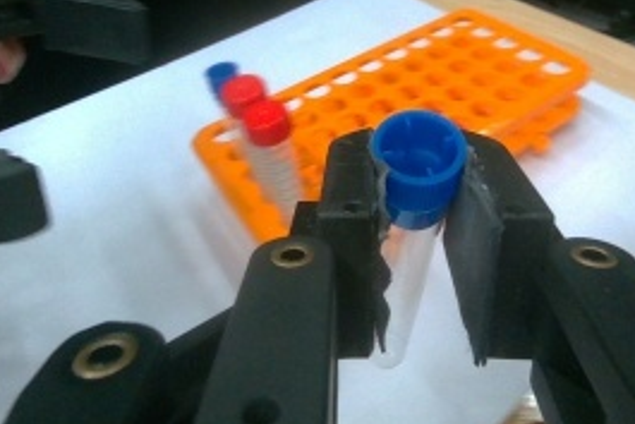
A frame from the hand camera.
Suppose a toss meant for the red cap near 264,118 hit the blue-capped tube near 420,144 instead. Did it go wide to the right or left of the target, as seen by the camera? right
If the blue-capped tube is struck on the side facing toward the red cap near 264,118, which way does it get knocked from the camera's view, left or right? right
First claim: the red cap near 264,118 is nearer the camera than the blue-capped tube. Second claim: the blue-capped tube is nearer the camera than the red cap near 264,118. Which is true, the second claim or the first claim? the second claim
